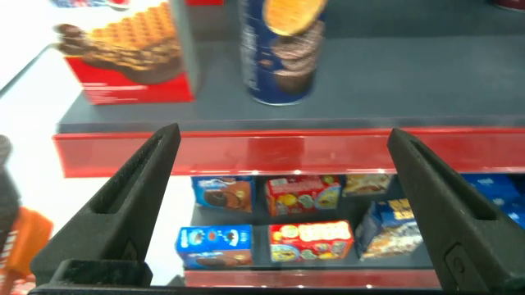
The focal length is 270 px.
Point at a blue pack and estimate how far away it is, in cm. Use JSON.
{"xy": [214, 247], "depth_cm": 46.4}
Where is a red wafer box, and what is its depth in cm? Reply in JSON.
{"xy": [316, 241], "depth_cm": 47.0}
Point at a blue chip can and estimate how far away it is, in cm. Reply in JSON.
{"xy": [280, 57], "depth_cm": 20.0}
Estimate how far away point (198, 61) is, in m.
0.281
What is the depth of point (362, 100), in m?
0.232
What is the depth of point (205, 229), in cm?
48.2
